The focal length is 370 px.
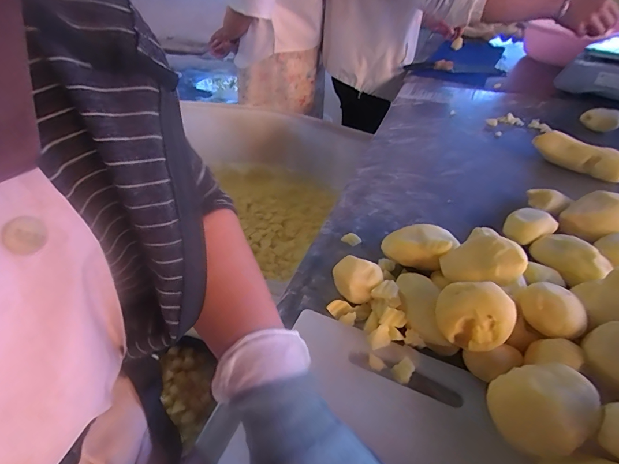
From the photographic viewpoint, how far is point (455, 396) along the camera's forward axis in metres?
0.397

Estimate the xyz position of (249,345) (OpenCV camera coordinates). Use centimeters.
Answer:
(-4.1, 7.6, 24.7)

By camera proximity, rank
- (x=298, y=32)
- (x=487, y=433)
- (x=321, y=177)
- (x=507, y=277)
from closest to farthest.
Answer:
(x=487, y=433) → (x=507, y=277) → (x=298, y=32) → (x=321, y=177)

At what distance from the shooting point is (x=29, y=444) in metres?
0.147

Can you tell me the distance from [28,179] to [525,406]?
15.44 inches

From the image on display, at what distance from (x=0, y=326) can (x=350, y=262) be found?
0.379m

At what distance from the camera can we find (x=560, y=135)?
0.702 m

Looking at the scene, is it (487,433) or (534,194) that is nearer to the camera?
(487,433)

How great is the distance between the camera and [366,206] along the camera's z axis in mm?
629

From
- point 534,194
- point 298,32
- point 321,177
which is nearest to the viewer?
point 534,194

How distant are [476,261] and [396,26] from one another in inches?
31.12

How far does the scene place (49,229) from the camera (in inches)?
5.92

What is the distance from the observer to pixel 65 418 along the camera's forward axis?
0.515ft

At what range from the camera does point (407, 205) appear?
24.83 inches

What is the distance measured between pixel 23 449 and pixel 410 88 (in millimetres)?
1090

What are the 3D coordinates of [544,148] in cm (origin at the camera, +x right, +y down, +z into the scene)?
(42.2, -15.2, 73.1)

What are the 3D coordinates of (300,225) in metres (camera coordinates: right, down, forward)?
(-0.034, -0.020, 1.229)

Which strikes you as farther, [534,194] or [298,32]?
[298,32]

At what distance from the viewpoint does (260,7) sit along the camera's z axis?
0.973 meters

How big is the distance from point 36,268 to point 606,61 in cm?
111.0

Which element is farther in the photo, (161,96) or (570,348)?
(570,348)

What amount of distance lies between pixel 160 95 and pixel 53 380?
143mm

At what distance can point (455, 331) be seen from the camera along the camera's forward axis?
39.3 centimetres
